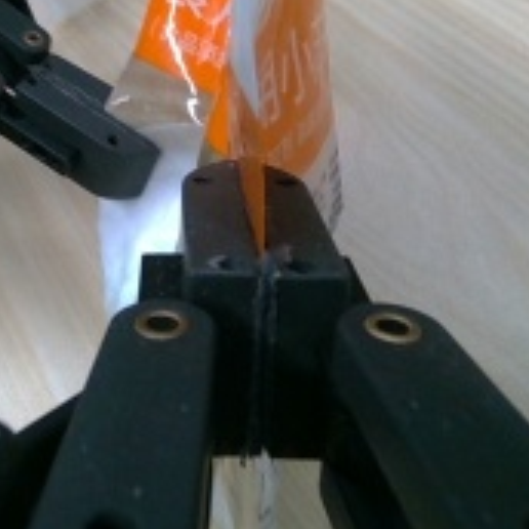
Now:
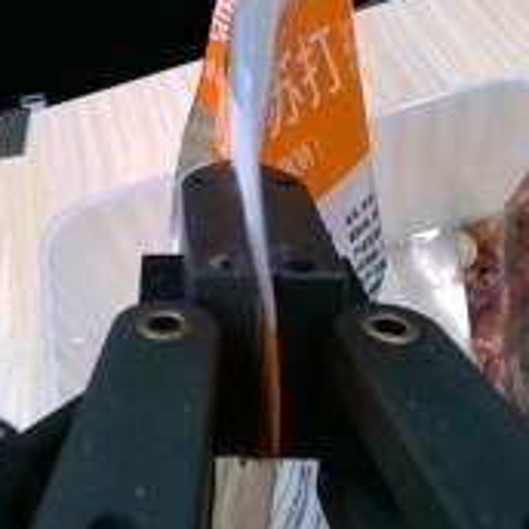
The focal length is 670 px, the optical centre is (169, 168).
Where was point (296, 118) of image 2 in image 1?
moved
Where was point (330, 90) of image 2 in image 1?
moved
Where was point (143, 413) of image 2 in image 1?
on the gripper
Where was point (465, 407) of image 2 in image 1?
on the gripper
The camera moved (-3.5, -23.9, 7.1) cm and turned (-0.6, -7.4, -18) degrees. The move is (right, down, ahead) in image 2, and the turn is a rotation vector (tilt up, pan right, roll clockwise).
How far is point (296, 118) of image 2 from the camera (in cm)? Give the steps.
Match in image 1: it moved, so can't triangulate
Depth by eye ≈ 12.9 cm
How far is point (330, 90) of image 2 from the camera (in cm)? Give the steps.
Match in image 1: it moved, so can't triangulate
Depth by eye ≈ 13.7 cm
